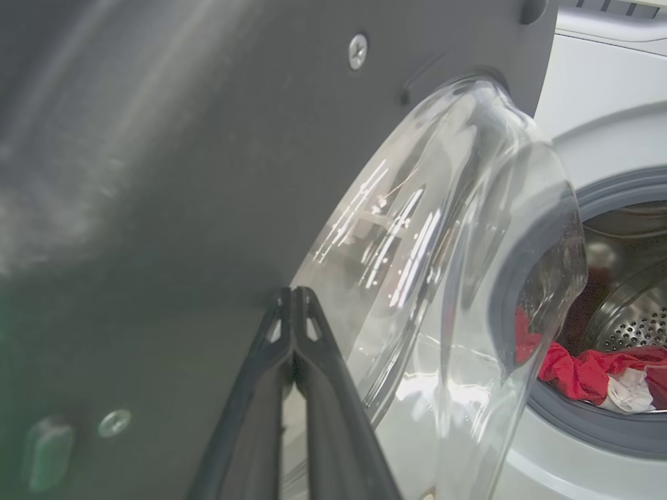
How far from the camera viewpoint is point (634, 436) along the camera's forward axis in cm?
41.2

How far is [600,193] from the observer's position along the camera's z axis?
0.370 metres

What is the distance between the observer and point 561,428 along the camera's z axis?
17.54 inches

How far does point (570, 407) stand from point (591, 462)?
67 mm

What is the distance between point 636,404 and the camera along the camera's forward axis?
45.1 centimetres

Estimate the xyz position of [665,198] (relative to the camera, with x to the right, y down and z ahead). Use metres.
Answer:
(0.312, -0.049, 0.343)

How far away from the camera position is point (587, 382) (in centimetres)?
46.8

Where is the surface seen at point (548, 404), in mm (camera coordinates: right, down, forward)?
(264, 191, 450)

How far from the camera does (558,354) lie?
48.2 centimetres

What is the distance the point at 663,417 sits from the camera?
43.5cm

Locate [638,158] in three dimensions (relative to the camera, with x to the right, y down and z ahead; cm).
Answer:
(28.9, -8.7, 34.6)

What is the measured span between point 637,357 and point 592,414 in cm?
9.8

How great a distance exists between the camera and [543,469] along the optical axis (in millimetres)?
458

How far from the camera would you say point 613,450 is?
422 mm
